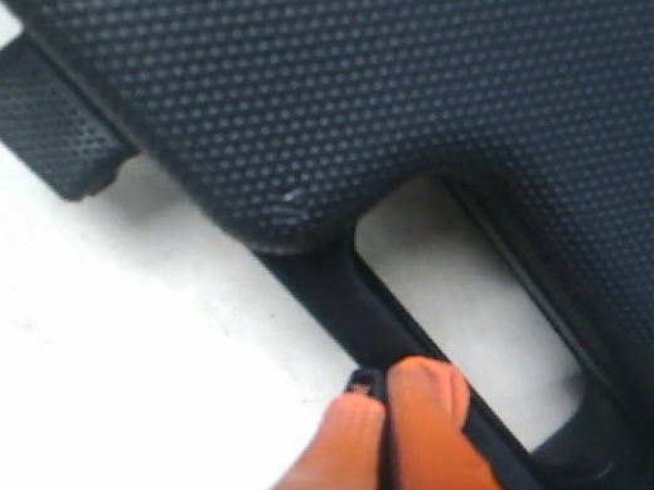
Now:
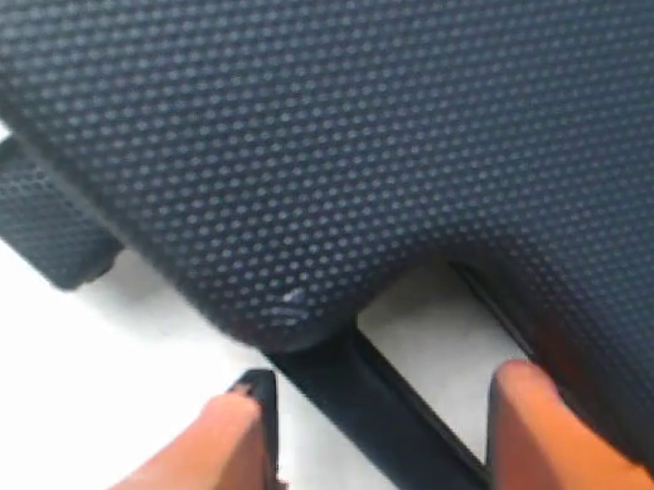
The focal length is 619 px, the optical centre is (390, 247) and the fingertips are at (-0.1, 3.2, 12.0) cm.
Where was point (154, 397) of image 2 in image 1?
[152, 316]
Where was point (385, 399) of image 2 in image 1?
[380, 316]
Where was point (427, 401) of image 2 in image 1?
[424, 328]
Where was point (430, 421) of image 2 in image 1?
[428, 345]
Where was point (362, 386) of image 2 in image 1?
[355, 296]
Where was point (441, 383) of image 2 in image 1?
[434, 314]
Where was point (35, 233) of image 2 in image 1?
[39, 141]
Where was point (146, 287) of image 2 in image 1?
[147, 206]
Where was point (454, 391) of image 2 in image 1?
[447, 323]
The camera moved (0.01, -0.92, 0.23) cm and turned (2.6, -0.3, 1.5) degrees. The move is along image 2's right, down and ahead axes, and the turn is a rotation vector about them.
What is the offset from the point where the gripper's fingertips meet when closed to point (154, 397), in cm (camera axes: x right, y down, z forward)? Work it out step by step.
In image 1: (152, 316)
Lens distortion: small
Corrected for the turn = (152, 316) rotated by (-2.6, 0.3, -1.5) degrees = (156, 351)
Shift in y = 351 - 397 = -46 px
Pixels from centre = 351 - 247 = 104 px
Depth = (focal length × move down - pixels from centre × move ahead) / shift = (619 × (-0.92) - 104 × 0.23) / (-46) = (-569.48 - 23.92) / (-46) = -593.4 / (-46) = 12.9 cm
Right of the camera = (x - centre x) × depth / focal length = (154 - 390) × 12.9 / 619 = -4.9 cm
Down from the camera = (y - centre y) × depth / focal length = (397 - 247) × 12.9 / 619 = 3.1 cm
Offset = (right, down, depth) - fingertips = (-4.9, 3.1, 12.9) - (-0.1, 3.2, 12.0) = (-4.8, -0.1, 0.9) cm
Between the fingers? maybe
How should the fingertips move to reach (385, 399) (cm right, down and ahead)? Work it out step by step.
In image 1: (380, 316)
Lens distortion: small
Corrected for the turn = (380, 316) rotated by (-2.6, 0.3, -1.5) degrees = (385, 345)
Shift in y = 345 - 399 = -54 px
Pixels from centre = 345 - 247 = 98 px
Depth = (focal length × move down - pixels from centre × move ahead) / shift = (619 × (-0.92) - 98 × 0.23) / (-54) = (-569.48 - 22.54) / (-54) = -592.02 / (-54) = 11.0 cm
Right of the camera = (x - centre x) × depth / focal length = (385 - 390) × 11.0 / 619 = -0.1 cm
Down from the camera = (y - centre y) × depth / focal length = (399 - 247) × 11.0 / 619 = 2.7 cm
Offset = (right, down, depth) - fingertips = (-0.1, 2.7, 11.0) - (-0.1, 3.2, 12.0) = (0.0, -0.5, -1.0) cm
Between the fingers? yes
